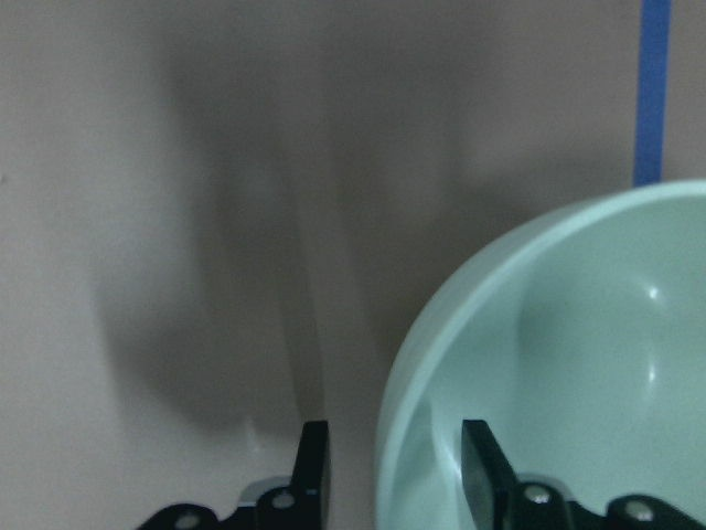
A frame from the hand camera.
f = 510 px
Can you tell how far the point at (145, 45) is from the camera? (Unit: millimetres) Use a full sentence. The z-distance from the camera to the point at (145, 45) is 128 millimetres.
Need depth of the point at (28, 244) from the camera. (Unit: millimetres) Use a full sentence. In camera coordinates, the point at (28, 244) has a depth of 133 millimetres.
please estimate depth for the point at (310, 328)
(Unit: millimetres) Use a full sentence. Relative to the camera, the point at (310, 328) sits at a depth of 152 millimetres.
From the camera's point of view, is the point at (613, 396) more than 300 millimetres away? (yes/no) no
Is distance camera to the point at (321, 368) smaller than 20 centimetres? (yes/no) yes
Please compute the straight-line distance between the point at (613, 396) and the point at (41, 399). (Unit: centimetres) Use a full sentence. The 3D distance between the point at (613, 396) and the point at (41, 399) comes to 17.1 centimetres.
